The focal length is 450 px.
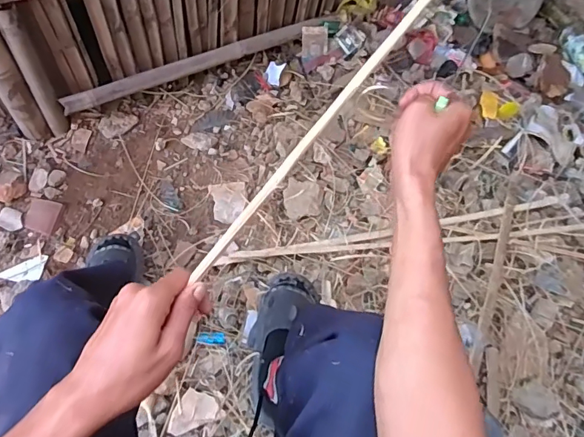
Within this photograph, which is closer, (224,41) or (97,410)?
(97,410)

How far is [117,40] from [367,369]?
95.5cm

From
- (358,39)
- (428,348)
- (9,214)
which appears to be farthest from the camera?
(358,39)

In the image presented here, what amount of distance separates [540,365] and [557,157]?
0.539m

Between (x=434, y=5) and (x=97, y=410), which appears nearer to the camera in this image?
(x=97, y=410)

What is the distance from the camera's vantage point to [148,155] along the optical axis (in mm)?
1177

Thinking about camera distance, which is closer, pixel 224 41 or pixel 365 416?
pixel 365 416

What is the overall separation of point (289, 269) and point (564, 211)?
2.271 ft

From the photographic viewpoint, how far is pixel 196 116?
4.091ft

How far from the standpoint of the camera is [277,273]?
1.079 metres

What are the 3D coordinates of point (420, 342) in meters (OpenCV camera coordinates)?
(0.105, 0.105, 0.434)

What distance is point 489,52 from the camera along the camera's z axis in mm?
1374

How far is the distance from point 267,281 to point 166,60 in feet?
2.130

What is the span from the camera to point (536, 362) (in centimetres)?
110.7

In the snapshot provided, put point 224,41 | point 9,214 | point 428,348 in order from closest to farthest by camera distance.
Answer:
point 428,348
point 9,214
point 224,41

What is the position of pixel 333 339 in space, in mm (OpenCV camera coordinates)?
(38, 126, 513)

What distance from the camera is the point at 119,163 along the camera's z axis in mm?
1154

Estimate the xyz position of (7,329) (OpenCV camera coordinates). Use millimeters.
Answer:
(-279, 109, 413)

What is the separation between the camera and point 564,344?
1136mm

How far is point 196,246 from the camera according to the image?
1.088 metres

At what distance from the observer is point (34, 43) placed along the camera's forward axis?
90.3 cm

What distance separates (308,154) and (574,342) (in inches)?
27.80

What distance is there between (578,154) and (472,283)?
0.507m
